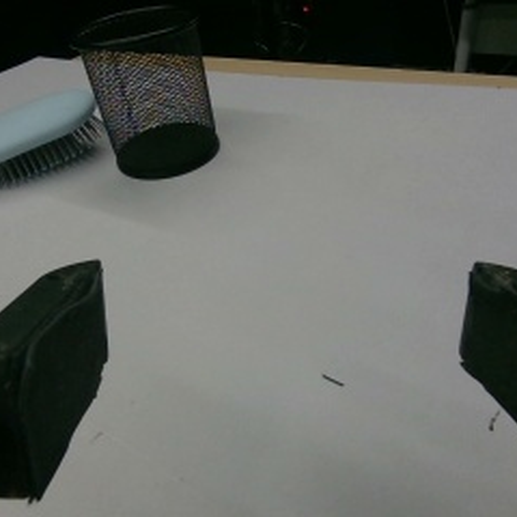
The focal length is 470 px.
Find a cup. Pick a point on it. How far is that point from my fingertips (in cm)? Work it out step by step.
Where the fingertips would meet: at (279, 293), depth ~ 11.2 cm
Cup: at (136, 46), depth ~ 28.6 cm
Ahead = object depth - fingertip depth = 28.6 - 11.2 = 17.4 cm
Right of the fingertips ~ -7.3 cm
Down from the fingertips ~ -13.9 cm
Distance = sqrt(ahead**2 + right**2 + down**2) = sqrt(17.4**2 + (-7.3)**2 + (-13.9)**2) = 23.4 cm
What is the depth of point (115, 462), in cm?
18.1
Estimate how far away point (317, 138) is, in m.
0.360
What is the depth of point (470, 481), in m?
0.157
